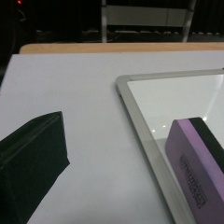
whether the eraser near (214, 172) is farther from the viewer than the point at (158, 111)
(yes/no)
No
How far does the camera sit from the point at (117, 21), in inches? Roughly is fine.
Approximately 65 inches.
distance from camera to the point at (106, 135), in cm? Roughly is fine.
25 centimeters from the camera.
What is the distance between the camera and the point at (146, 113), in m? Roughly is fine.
Close to 0.27 meters.
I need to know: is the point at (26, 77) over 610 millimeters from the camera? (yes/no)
No
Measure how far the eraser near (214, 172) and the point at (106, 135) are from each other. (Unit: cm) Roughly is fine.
About 13 centimeters.
